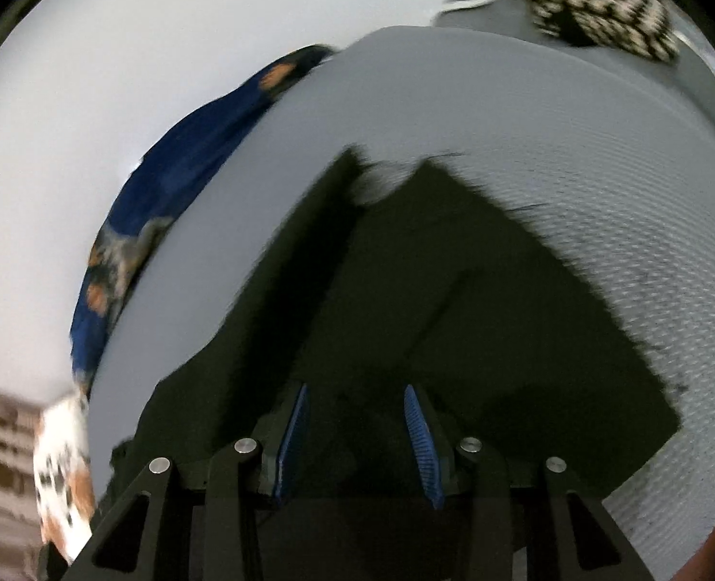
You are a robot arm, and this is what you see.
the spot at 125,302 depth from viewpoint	46.8 cm
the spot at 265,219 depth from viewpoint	27.4 cm
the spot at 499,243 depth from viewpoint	14.2 cm
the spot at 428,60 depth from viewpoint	24.6 cm
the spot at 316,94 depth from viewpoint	33.6 cm
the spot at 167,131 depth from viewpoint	38.1 cm
